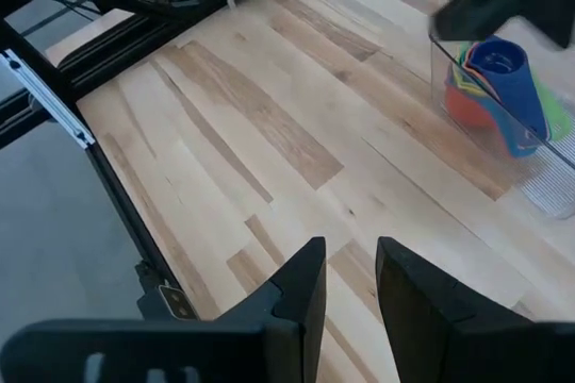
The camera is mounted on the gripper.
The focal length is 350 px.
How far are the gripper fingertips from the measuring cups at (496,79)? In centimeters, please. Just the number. 30.9
